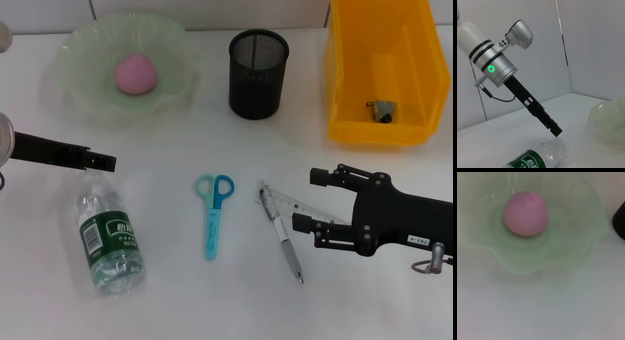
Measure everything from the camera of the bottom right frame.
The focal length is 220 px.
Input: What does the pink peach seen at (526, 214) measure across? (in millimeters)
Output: 64
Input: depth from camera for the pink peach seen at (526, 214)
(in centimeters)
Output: 28.9
